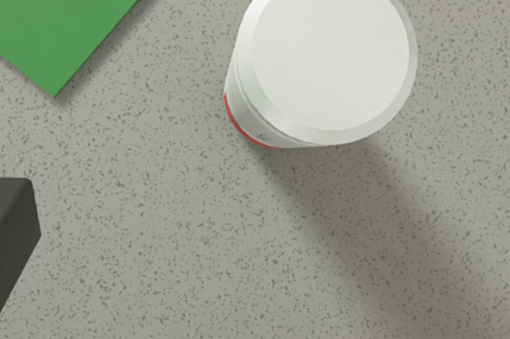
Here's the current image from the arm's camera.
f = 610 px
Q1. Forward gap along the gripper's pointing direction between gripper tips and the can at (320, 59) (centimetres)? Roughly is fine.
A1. Estimated 8 centimetres.

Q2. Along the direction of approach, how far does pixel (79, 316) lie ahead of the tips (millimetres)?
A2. Something like 136 millimetres.

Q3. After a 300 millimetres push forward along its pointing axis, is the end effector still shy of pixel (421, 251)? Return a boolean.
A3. False

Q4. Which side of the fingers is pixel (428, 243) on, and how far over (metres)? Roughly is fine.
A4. 0.07 metres right to line up with pixel (428, 243).

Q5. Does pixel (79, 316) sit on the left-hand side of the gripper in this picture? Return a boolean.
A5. True

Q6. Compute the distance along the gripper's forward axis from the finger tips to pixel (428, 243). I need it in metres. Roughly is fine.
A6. I'd say 0.17 metres.

